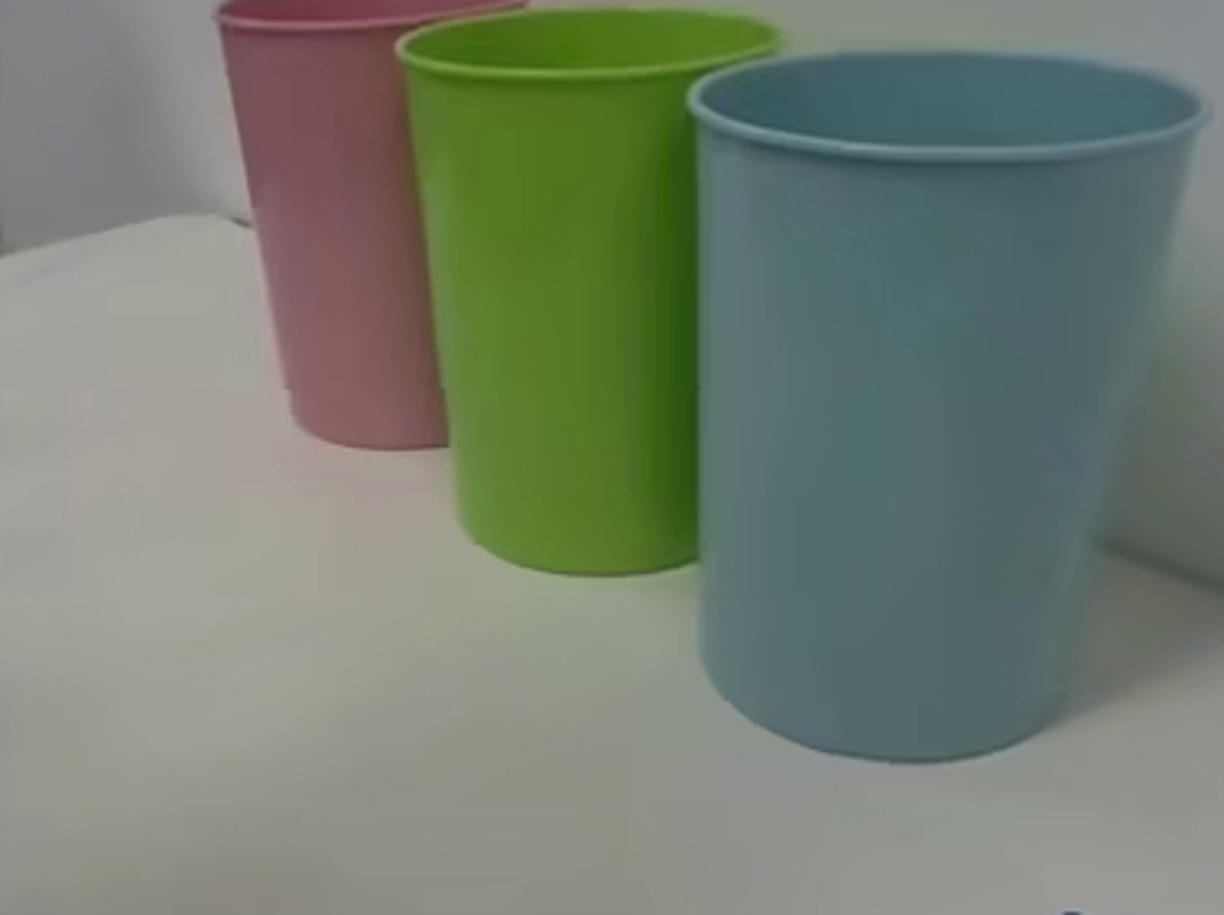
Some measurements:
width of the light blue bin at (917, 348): 14 centimetres
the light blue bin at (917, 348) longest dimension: 27 centimetres
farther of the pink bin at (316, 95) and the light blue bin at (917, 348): The pink bin
